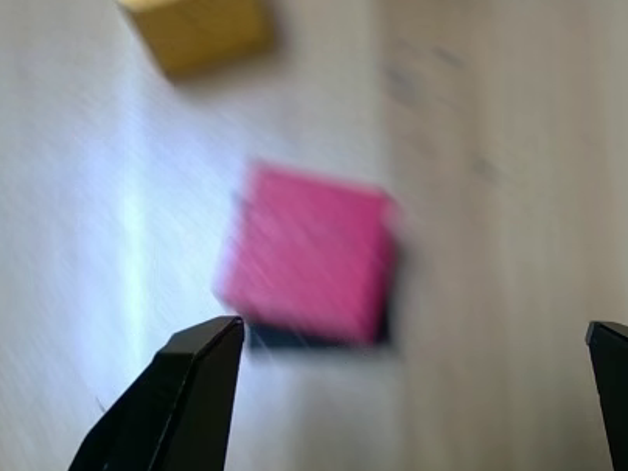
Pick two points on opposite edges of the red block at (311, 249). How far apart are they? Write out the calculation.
Real span ≈ 4.1 cm
Opposite edges: (294, 329), (327, 178)
Span in pixels = √((327 − 294)² + (329 − 178)²) = 155 px
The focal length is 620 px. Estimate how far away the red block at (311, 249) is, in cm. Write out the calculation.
Distance from the camera = focal length × real span ÷ span in pixels = 620 × 4.1 ÷ 155 = 16.4 cm
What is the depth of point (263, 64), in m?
0.210
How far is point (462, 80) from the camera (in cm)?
21.1
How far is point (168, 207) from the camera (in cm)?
20.3
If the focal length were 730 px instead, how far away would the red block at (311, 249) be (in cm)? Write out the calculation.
Distance from the camera = focal length × real span ÷ span in pixels = 730 × 4.1 ÷ 155 = 19.3 cm
